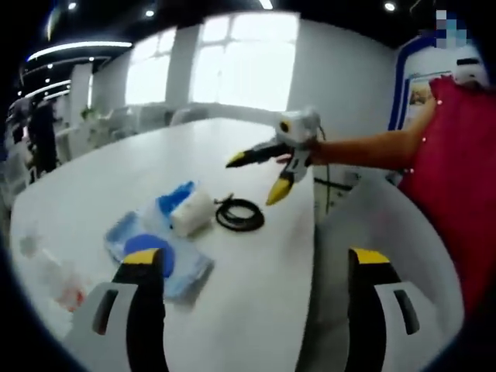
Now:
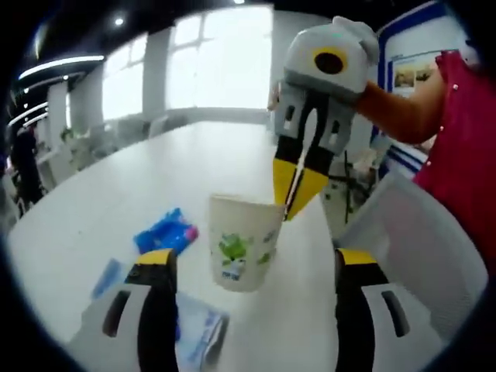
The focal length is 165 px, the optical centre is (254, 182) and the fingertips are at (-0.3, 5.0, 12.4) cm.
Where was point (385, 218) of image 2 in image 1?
[359, 210]
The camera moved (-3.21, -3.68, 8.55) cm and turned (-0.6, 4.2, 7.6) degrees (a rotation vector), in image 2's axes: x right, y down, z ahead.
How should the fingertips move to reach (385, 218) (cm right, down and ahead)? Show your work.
Match in image 1: (359, 210)
Lens distortion: too large to triangulate
Depth ≈ 21.9 cm
Right of the camera ≈ 23.4 cm
Down from the camera ≈ 6.4 cm
From the fingertips = (right, down, depth) − fingertips = (23.4, 6.4, 21.9) − (-0.3, 5.0, 12.4) = (23.7, 1.4, 9.5) cm
Between the fingers? no
